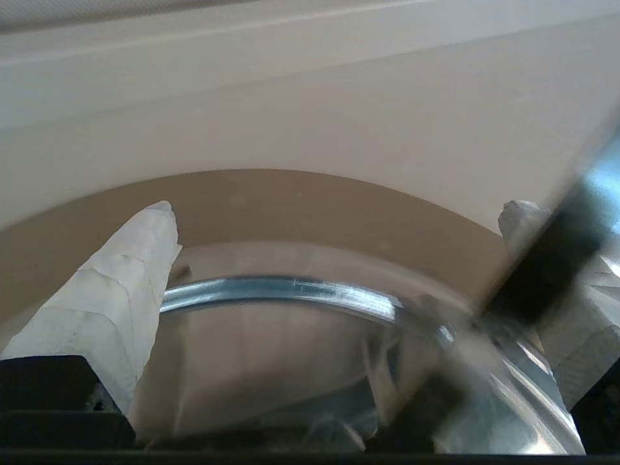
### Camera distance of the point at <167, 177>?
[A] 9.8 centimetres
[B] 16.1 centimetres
[B] 16.1 centimetres

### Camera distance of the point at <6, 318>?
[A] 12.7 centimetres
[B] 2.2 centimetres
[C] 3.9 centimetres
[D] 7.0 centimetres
[A] 12.7 centimetres

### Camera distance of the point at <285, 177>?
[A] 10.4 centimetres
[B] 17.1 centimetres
[B] 17.1 centimetres

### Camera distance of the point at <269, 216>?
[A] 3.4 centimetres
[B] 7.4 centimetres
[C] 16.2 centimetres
[C] 16.2 centimetres

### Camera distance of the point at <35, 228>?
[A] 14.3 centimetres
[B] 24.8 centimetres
[A] 14.3 centimetres

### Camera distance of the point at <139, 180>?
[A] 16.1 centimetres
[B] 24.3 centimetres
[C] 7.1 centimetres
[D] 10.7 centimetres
[A] 16.1 centimetres

